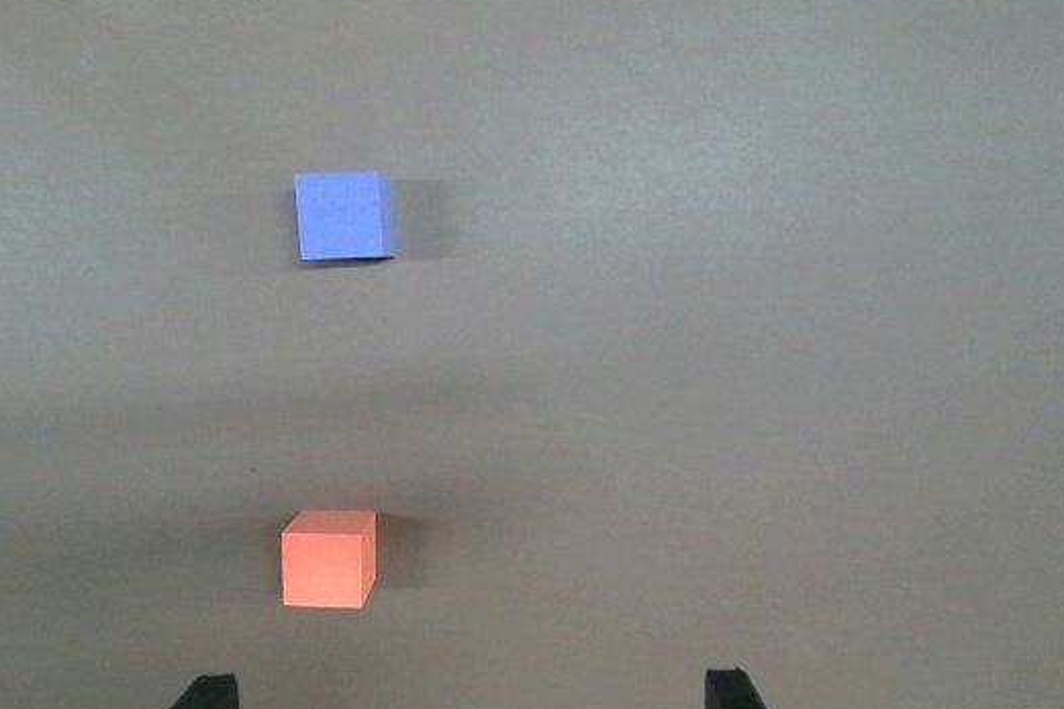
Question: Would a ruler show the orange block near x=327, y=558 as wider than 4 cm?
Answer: Yes

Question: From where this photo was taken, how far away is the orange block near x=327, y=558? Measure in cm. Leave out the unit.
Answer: 60.3

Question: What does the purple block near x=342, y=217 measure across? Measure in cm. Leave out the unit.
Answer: 6.7

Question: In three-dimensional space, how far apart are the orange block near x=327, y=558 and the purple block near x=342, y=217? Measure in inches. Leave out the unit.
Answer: 10.0

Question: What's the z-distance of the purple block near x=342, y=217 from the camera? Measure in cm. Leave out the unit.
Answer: 55.8

